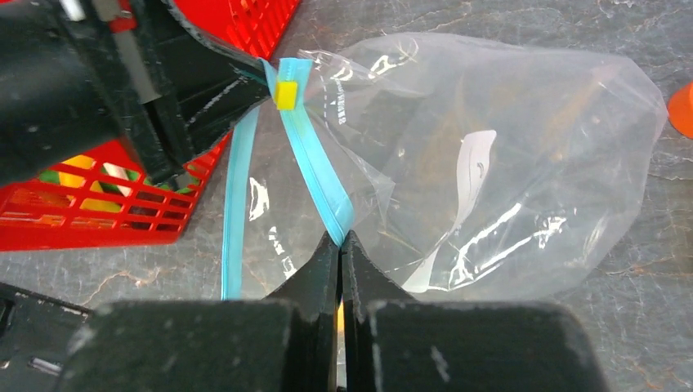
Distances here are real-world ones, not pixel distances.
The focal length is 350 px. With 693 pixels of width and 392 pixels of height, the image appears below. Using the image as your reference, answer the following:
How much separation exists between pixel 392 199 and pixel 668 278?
27.1cm

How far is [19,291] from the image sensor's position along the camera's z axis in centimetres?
43.7

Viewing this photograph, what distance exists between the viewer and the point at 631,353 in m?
0.32

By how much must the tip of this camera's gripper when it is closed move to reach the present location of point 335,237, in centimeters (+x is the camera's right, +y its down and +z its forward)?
(-0.2, -0.2, -1.7)

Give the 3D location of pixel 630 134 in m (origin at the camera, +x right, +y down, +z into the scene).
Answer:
(0.297, -0.066, 0.364)

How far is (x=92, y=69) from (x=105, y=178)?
19.0cm

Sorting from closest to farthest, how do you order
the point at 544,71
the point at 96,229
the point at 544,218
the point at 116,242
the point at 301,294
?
the point at 301,294 → the point at 96,229 → the point at 116,242 → the point at 544,218 → the point at 544,71

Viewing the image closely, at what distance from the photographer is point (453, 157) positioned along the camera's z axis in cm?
37.9

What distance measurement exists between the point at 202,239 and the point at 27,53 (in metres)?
0.32

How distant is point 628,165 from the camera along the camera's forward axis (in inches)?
14.08

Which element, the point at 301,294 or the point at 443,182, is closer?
the point at 301,294

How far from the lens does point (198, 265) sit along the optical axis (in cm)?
40.8

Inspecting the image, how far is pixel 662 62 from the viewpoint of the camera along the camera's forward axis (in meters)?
0.38

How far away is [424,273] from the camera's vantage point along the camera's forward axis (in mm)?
343

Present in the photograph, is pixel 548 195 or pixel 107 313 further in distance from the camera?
pixel 548 195

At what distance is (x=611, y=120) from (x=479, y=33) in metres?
0.17

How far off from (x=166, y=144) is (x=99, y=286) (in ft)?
1.17

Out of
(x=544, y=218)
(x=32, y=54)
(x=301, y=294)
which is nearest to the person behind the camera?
(x=301, y=294)

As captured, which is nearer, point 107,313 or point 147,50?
point 107,313

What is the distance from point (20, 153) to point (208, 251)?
0.984 feet

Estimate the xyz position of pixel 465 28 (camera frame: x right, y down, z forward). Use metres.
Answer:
(0.146, -0.204, 0.424)

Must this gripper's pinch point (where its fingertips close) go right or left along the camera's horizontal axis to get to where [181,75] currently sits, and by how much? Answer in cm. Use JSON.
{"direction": "left", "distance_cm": 7.5}

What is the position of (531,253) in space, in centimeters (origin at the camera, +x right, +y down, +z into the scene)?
(18.5, 5.6, 34.8)

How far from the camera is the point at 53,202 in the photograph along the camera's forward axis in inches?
10.59

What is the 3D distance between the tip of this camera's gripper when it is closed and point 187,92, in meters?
0.10

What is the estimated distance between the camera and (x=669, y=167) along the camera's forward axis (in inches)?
13.93

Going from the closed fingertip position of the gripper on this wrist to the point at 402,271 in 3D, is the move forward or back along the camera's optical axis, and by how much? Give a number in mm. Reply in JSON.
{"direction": "forward", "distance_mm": 196}
